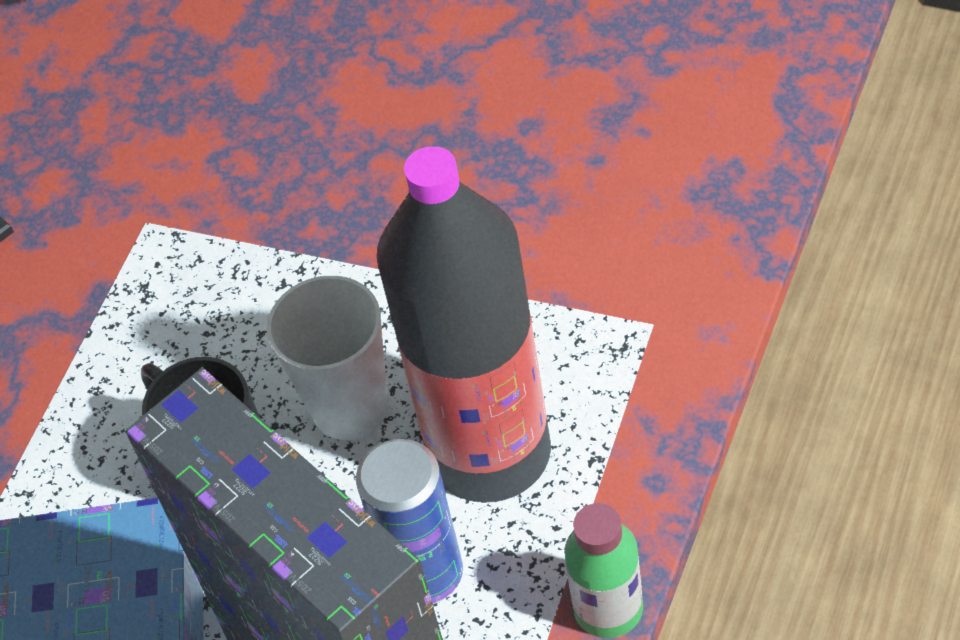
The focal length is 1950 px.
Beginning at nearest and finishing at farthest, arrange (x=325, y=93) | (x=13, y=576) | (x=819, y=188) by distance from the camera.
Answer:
(x=13, y=576)
(x=819, y=188)
(x=325, y=93)

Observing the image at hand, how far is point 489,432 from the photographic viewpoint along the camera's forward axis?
1282 millimetres

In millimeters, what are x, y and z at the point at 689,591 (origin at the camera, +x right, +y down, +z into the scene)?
(223, 289, 2072)

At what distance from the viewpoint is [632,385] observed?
1.40 meters

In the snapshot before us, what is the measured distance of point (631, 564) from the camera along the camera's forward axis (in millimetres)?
1226

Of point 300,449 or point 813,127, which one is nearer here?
point 300,449

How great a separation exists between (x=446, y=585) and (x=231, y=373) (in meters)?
0.21

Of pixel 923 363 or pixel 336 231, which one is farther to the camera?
pixel 923 363

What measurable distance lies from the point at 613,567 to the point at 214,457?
0.989 ft

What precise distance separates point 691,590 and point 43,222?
856 mm

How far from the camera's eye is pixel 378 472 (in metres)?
1.22

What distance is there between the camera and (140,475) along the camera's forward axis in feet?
4.59

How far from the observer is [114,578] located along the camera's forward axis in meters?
1.29

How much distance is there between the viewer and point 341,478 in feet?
4.53

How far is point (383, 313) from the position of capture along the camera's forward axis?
1.46 m

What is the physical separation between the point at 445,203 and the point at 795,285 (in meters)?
1.22

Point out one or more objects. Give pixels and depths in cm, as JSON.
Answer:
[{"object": "bottle", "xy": [465, 332], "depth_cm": 118.9}]

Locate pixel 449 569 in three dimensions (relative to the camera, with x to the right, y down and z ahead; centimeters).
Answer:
(-2.0, 16.5, 128.9)
